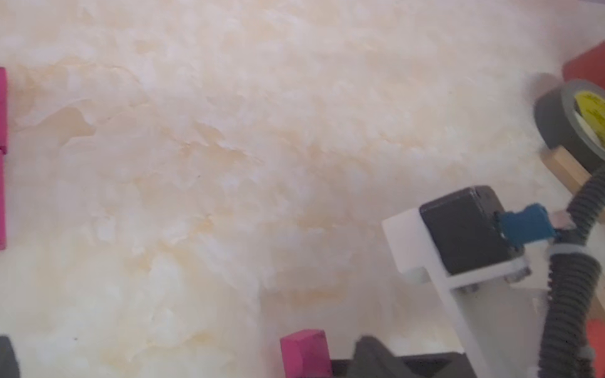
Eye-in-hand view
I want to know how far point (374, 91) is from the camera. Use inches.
18 in
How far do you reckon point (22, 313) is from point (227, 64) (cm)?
25 cm
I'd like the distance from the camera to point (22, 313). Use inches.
9 in
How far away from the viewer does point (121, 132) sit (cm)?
30 cm
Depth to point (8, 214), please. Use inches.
10 in
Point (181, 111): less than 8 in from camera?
No
